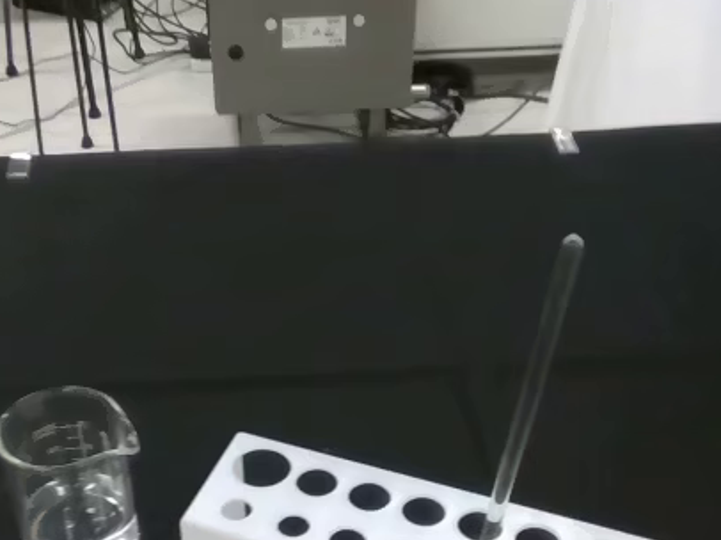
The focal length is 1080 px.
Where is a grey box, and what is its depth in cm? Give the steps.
Position in the image: (313, 45)
Opposite edges: (213, 54), (412, 54)
Apparent size = 412 − 213 = 199 px
Real size ≈ 44.4 cm
Depth = focal length × real size / apparent size = 1080 × 44.4 / 199 = 241.0 cm
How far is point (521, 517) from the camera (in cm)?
53.5
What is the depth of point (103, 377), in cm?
76.4
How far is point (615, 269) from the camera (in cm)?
85.7
